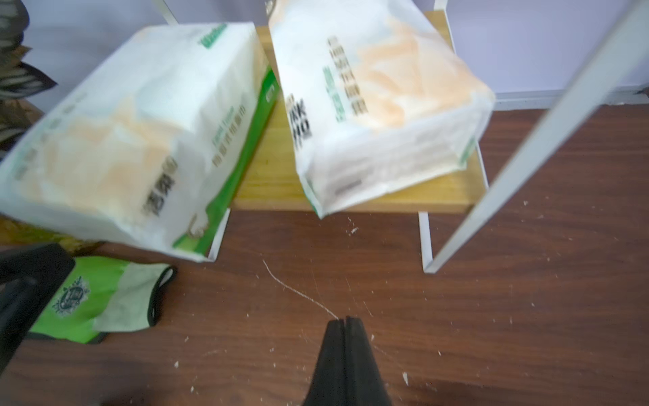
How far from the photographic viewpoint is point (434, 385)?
0.23 metres

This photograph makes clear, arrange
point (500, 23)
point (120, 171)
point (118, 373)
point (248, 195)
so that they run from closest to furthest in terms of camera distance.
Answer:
point (120, 171) < point (248, 195) < point (118, 373) < point (500, 23)

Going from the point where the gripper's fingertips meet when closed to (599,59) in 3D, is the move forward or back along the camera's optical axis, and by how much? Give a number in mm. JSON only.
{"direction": "back", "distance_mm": 33}

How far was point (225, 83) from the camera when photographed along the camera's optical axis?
11.4 centimetres

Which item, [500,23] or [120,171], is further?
[500,23]

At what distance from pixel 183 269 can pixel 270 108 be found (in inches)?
10.74

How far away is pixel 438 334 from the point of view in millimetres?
247

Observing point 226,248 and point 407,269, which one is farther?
point 226,248

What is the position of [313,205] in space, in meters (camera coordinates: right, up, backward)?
(-0.011, -0.001, -0.130)

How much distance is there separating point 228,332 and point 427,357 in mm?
228

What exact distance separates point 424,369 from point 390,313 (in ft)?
0.19

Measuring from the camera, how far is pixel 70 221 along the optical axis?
9.4cm

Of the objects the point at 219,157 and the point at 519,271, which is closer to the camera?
the point at 219,157

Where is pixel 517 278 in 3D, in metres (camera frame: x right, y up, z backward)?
(0.212, -0.080, -0.262)

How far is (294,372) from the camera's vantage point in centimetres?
24.7

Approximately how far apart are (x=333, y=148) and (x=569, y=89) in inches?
3.05

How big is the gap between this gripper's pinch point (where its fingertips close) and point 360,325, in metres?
0.01

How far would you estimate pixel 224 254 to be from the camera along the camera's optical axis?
32.1 cm

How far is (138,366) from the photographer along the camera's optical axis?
10.63 inches

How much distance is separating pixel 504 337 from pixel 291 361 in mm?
228

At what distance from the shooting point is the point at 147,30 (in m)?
0.14

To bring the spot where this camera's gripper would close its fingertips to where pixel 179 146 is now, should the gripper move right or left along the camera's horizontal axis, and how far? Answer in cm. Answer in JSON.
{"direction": "left", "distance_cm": 7.0}

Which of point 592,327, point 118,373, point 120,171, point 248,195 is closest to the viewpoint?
point 120,171

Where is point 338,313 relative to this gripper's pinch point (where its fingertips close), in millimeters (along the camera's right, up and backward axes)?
(2, -69, -174)

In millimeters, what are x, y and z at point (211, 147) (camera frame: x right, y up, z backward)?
(-60, 26, -113)

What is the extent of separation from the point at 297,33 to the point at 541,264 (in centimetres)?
33.5

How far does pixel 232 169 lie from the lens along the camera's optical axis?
0.13 meters
